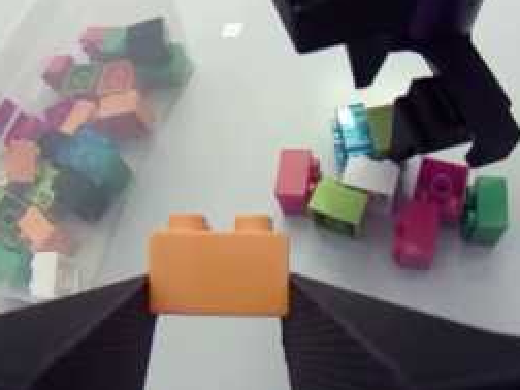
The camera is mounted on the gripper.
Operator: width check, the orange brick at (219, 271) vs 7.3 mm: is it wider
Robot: yes
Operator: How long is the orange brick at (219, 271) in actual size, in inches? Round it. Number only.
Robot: 1
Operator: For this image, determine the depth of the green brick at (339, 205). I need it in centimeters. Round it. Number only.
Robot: 26
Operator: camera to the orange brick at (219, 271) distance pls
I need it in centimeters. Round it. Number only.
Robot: 10
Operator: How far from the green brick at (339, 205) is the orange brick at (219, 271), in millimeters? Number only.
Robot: 176
